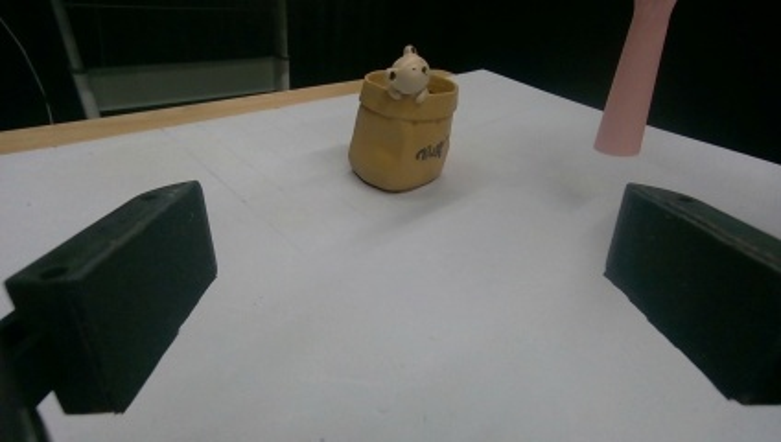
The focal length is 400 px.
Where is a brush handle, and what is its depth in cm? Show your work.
Position in the image: (632, 83)
Edges: (616, 71), (655, 80)
Apparent span = sqrt((655 - 616)^2 + (80 - 71)^2) = 40 px
True span: about 2.5 cm
Distance from the camera = focal length * true span / apparent span = 400 * 2.5 / 40 = 25.0 cm
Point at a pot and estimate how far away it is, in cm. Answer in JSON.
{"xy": [402, 139], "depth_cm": 29.4}
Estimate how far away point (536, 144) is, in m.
0.449
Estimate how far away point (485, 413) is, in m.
0.174
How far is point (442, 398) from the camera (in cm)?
17.8
